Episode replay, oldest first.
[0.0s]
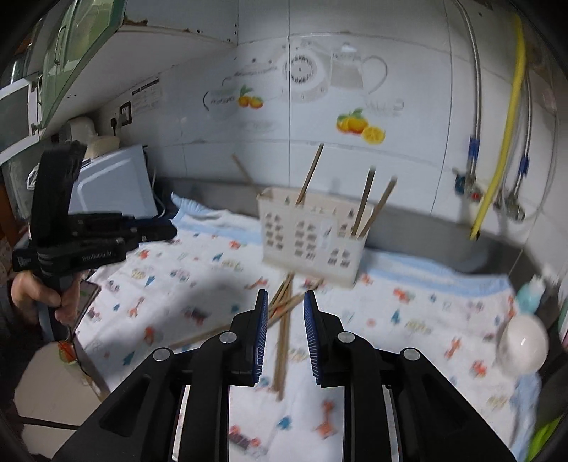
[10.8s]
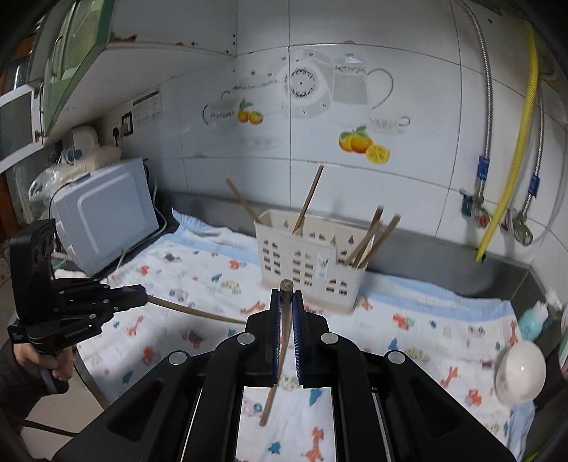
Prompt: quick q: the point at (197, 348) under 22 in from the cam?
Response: yes

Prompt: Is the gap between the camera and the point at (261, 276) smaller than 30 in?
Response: yes

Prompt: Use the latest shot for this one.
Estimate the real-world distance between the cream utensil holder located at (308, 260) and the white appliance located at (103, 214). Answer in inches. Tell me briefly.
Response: Straight line: 21.1 in.

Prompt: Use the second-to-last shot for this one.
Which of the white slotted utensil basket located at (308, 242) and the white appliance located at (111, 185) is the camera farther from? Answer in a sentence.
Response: The more distant is the white appliance.

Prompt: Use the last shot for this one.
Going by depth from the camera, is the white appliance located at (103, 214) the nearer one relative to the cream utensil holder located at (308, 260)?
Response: no

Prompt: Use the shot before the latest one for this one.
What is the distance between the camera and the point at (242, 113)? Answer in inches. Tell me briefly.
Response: 17.2 in from the camera.

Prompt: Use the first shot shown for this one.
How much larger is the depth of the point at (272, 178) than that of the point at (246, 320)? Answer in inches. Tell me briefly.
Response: By about 16.2 in.

